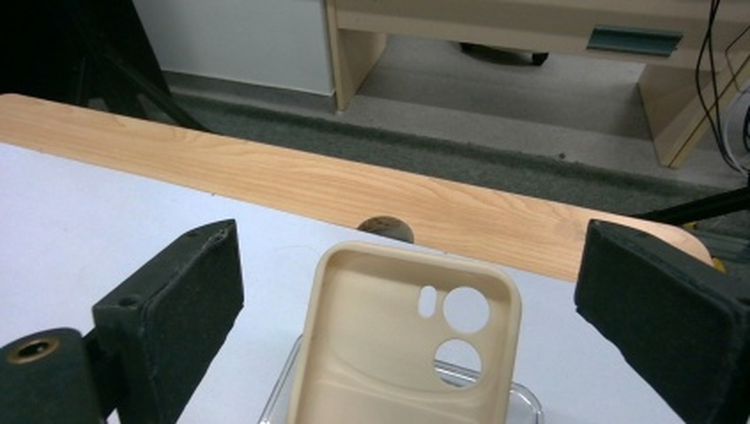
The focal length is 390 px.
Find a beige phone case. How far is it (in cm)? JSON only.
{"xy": [368, 382], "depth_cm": 15.3}
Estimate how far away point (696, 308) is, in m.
0.07
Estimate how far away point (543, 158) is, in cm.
132.6
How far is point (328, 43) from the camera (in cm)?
133.3
